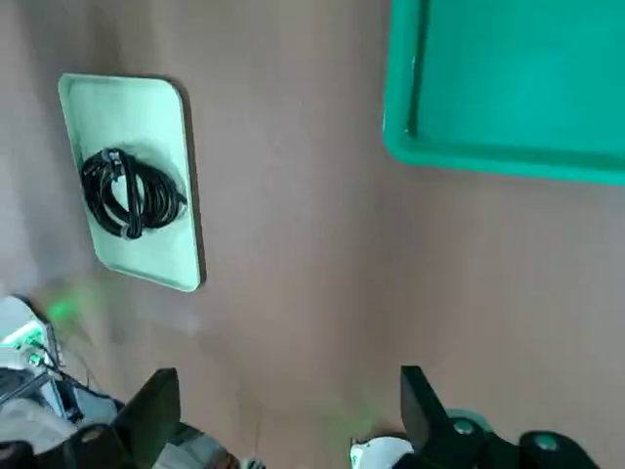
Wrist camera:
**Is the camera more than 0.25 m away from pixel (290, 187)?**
Yep.

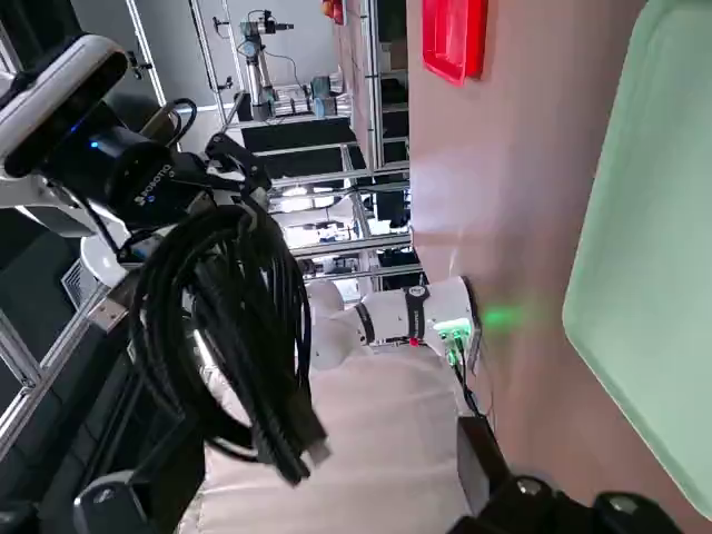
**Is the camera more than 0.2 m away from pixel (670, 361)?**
Yep.

